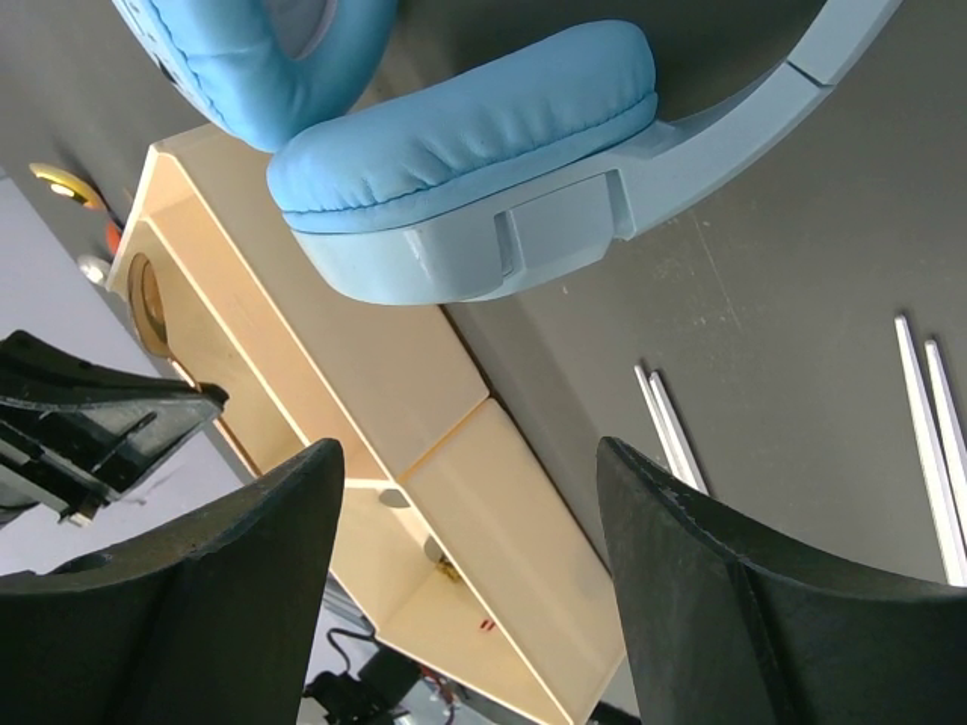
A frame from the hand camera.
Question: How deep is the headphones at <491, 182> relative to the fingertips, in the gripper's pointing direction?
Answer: Around 2.5 centimeters

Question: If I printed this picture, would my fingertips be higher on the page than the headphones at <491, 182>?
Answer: No

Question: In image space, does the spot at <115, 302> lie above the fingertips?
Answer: Yes

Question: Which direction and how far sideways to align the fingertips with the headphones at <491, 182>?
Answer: Right 0.5 centimeters

